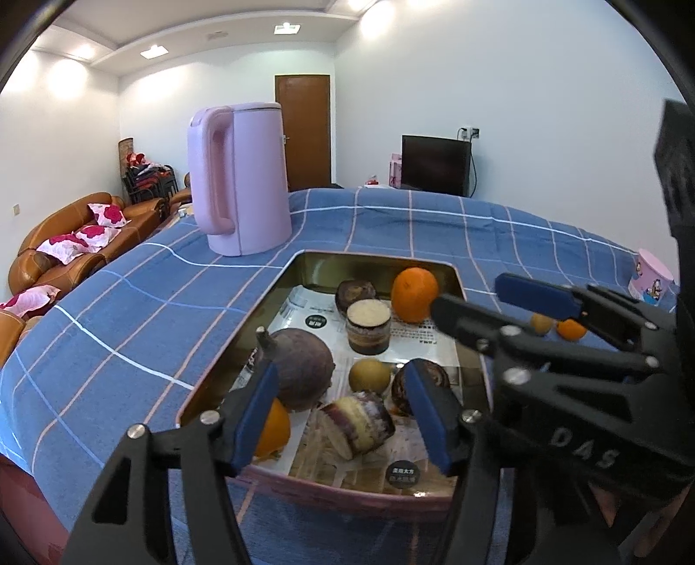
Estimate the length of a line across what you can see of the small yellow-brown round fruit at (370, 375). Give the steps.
True size ≈ 2.5 cm
Endpoints: (349, 373), (390, 378)
Size in the image = sqrt((390 - 349)^2 + (378 - 373)^2) = 41 px
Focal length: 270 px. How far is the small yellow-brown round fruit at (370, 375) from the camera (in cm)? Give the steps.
Distance from the camera = focal length * true size / size in the image = 270 * 2.5 / 41 = 16.5 cm
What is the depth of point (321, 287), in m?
0.268
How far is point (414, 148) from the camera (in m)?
1.736
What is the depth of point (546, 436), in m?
0.044
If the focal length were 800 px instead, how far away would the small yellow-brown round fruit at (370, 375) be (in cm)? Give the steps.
Distance from the camera = focal length * true size / size in the image = 800 * 2.5 / 41 = 48.8 cm
